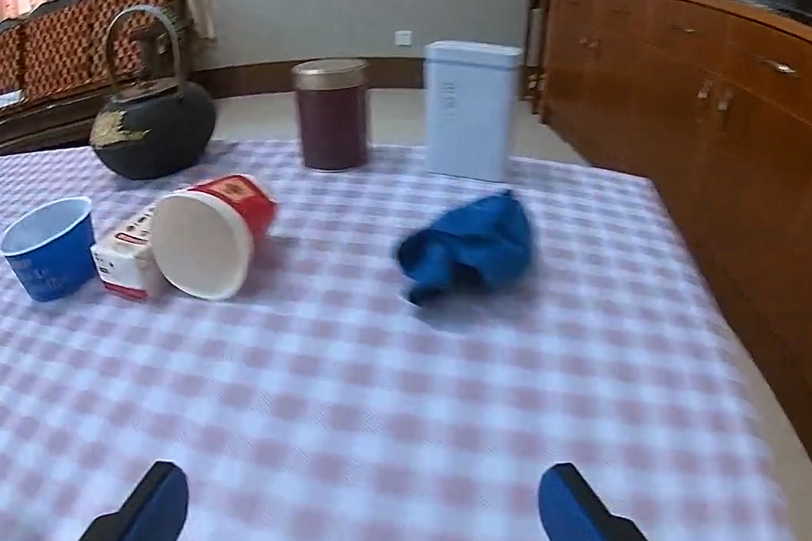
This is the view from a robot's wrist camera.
If the camera rolled a half turn around its lens axis, which side of the image would the red paper cup be on, left or right?
right
If this image were displayed normally, would the red paper cup show up on the left or right half?
left
